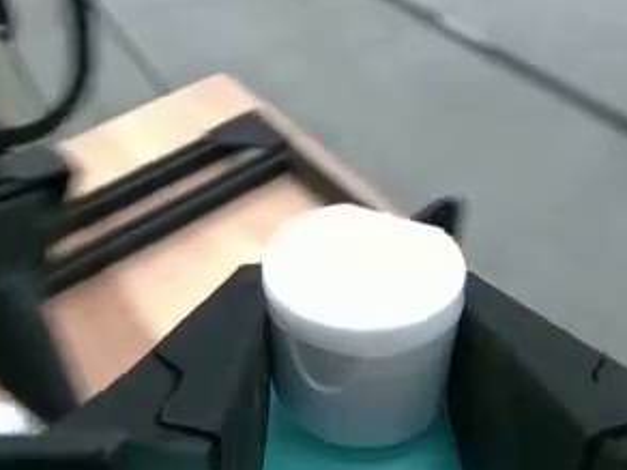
1. Okay, pixel 492,230 versus pixel 576,458: which one's closer to the camera?
pixel 576,458
2. Okay, pixel 179,219 versus pixel 305,108: which one's closer to the camera?
pixel 179,219
3. Okay, pixel 263,131 versus pixel 357,71: which one's closer to the camera?
pixel 263,131
4. What's the camera depth reading for pixel 82,207?
61.1 cm
5. For the log: distance between pixel 357,71 and pixel 305,108?
25.6 cm
